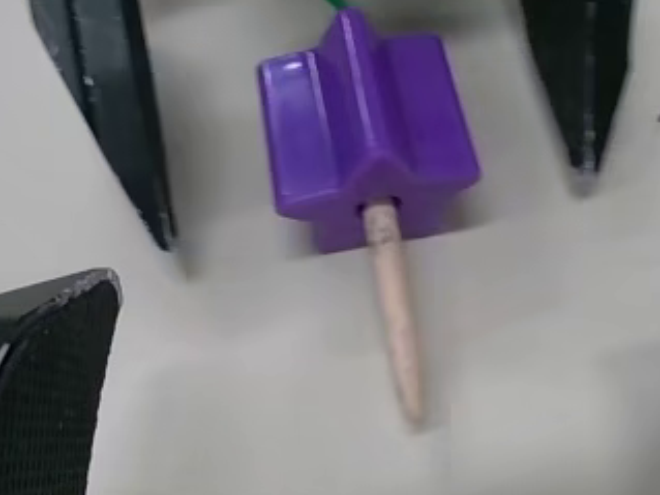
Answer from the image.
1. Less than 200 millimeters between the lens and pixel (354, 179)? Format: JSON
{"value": true}
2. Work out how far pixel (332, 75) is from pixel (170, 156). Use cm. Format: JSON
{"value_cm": 4}
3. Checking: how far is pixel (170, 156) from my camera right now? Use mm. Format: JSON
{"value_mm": 156}
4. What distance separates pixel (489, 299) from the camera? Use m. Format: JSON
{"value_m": 0.14}
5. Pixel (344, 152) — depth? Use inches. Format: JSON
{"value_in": 5}
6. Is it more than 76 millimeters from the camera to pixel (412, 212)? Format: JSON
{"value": true}
